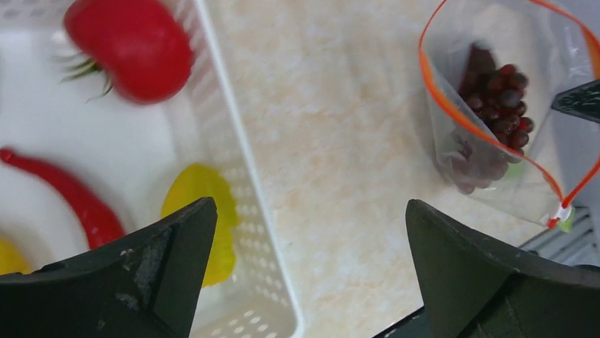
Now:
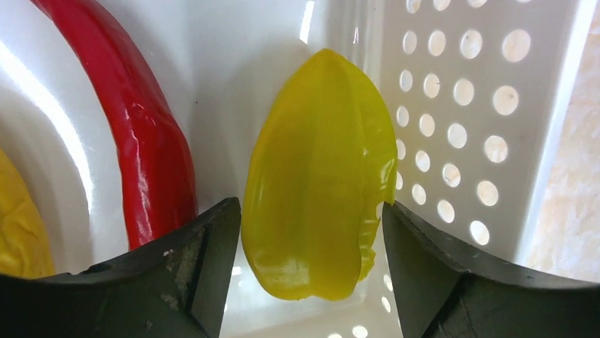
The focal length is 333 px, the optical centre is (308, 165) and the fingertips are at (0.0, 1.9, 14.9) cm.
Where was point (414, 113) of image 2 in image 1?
[234, 185]
